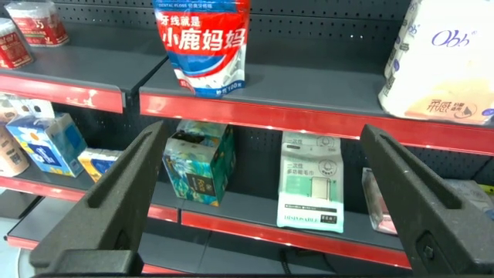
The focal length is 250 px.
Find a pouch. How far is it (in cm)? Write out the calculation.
Pixel: (205, 42)
Edge pixels: (165, 49), (245, 49)
Size in pixels = 245 - 165 = 80 px
Real size ≈ 12.4 cm
Depth = focal length × real size / size in pixels = 250 × 12.4 / 80 = 38.8 cm
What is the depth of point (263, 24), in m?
0.593
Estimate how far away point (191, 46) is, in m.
0.376
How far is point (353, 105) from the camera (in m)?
0.403
